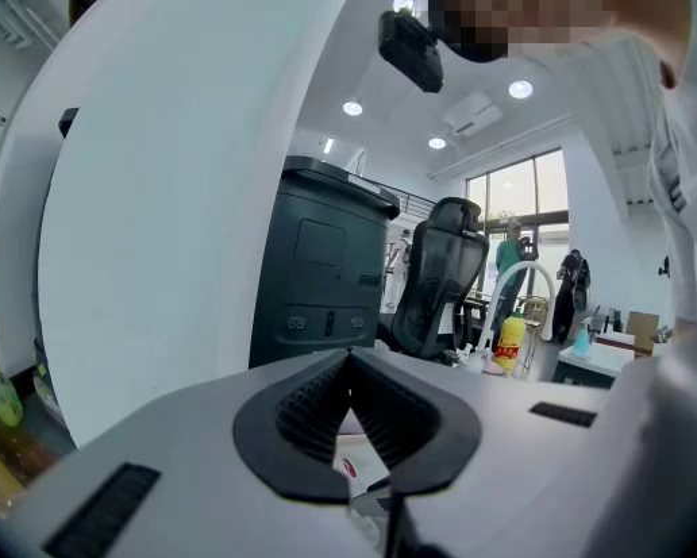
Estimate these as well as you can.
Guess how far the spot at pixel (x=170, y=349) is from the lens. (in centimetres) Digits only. 12.7
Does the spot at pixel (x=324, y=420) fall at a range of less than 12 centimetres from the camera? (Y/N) Y
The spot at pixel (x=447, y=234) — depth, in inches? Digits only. 33.9
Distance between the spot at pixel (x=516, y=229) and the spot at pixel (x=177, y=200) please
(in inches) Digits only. 143.4
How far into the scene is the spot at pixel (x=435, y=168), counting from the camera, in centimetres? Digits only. 611.2
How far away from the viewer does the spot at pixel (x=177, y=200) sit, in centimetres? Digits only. 11.8
